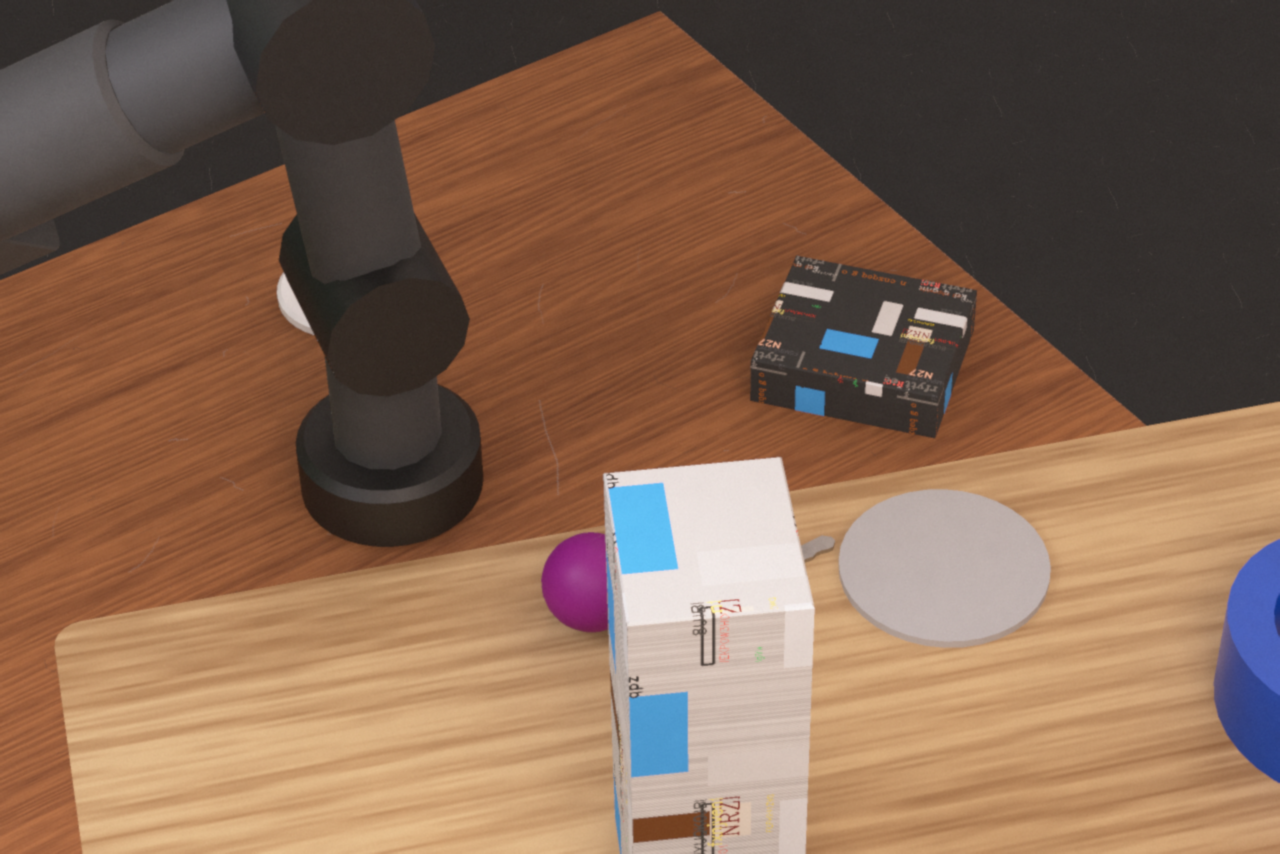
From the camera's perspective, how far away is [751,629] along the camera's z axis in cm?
103.2

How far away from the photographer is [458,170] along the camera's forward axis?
1.518 meters

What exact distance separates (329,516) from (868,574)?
0.782 ft

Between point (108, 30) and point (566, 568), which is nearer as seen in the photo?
point (108, 30)

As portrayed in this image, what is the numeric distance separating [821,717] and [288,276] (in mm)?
293

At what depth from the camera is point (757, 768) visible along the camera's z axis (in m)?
1.084

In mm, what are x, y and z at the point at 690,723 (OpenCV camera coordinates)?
(18, 105, 1062)

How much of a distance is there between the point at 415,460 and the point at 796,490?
17.3cm

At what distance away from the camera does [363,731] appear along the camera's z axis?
1246 mm

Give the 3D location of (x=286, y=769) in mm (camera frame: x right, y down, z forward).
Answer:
(-146, 141, 1232)

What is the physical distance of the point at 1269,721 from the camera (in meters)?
1.203

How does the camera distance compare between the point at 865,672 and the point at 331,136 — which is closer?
the point at 331,136

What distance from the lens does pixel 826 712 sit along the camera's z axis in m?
1.250

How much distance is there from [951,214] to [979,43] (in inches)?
11.03

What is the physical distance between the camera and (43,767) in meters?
1.235

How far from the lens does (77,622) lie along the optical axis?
50.94 inches

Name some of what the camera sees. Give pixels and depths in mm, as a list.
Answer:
- ball (578, 582): 1256 mm

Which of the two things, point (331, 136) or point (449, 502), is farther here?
point (449, 502)
